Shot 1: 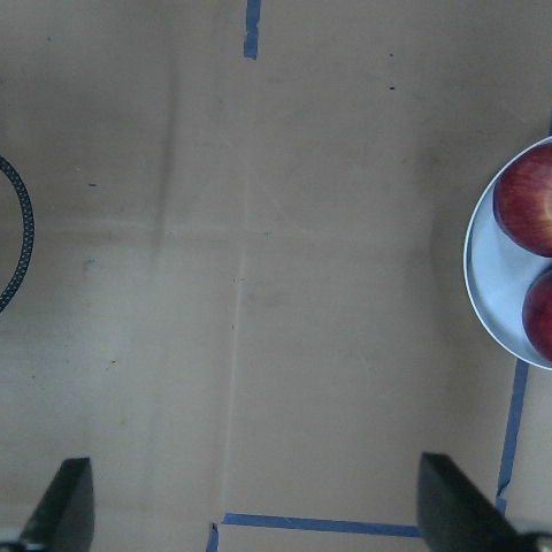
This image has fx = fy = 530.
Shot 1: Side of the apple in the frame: right.
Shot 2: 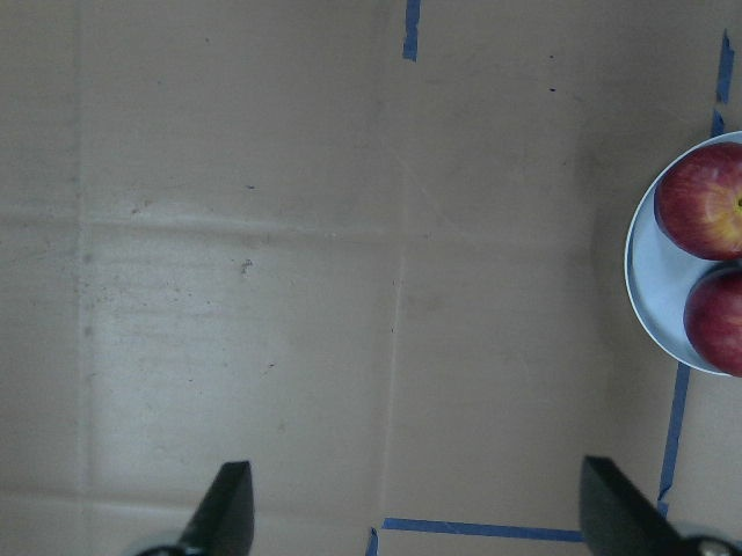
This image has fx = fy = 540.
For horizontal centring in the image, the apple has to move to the left.
